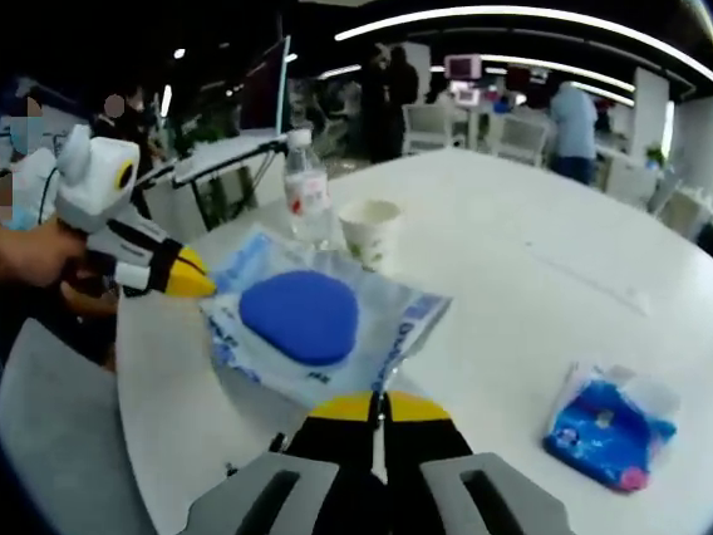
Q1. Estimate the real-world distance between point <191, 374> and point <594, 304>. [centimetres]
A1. 49.5 centimetres.

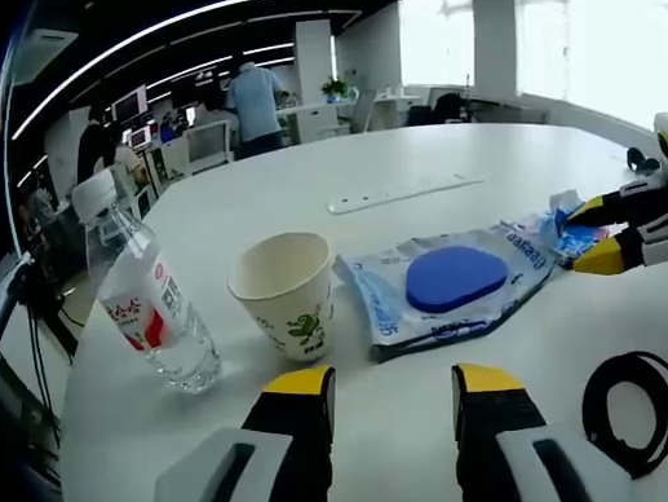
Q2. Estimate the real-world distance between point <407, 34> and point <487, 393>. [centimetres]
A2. 482.7 centimetres.

